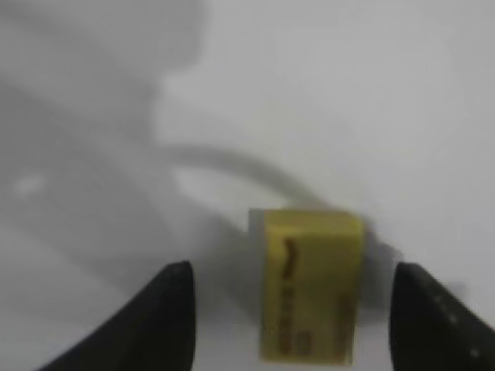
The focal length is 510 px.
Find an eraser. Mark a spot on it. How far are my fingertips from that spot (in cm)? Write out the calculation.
Where the fingertips would meet: at (293, 314), depth ≈ 12.0 cm
Eraser: at (309, 282), depth ≈ 11.1 cm
Ahead = object depth - fingertip depth = 11.1 - 12.0 = -0.9 cm
Right of the fingertips ≈ 0.3 cm
Down from the fingertips ≈ -1.0 cm
Total distance = √(ahead² + right² + down²) = √((-0.9)² + 0.3² + (-1.0)²) = 1.4 cm
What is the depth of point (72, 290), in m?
0.12
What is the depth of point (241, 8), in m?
0.11
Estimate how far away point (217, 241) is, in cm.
11.9
